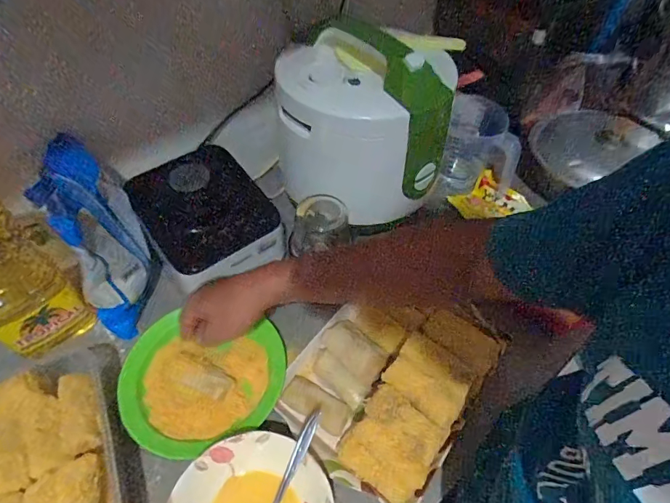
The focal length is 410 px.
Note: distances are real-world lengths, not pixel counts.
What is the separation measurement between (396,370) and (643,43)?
0.724 metres

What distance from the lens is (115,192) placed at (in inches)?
21.00

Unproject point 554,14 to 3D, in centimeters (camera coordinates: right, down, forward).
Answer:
(31.4, -33.9, 58.0)

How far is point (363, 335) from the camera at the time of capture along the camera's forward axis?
56.5 cm

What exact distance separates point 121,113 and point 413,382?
1.952 feet

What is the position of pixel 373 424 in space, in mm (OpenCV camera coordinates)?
(43, 194, 454)

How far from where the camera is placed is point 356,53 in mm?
548

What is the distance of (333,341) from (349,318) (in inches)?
1.89

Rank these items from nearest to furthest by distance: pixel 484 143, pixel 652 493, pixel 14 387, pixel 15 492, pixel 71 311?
pixel 652 493, pixel 15 492, pixel 14 387, pixel 71 311, pixel 484 143

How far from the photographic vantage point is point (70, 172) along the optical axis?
46.9 cm

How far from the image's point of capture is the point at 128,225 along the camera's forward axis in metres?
0.555

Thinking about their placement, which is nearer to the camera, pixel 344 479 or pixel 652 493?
pixel 652 493

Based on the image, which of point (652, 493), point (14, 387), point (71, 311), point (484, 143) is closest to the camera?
point (652, 493)

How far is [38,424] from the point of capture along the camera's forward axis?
432 millimetres

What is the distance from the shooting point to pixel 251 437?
17.87 inches

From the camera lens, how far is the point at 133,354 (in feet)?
1.740

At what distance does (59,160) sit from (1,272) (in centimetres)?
14.6

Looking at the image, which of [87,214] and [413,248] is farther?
[413,248]

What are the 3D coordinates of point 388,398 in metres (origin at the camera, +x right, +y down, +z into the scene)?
(0.061, 0.167, 0.461)

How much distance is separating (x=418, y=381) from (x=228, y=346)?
0.853 feet

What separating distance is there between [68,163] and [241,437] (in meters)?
0.373

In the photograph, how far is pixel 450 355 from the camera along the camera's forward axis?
1.610 ft
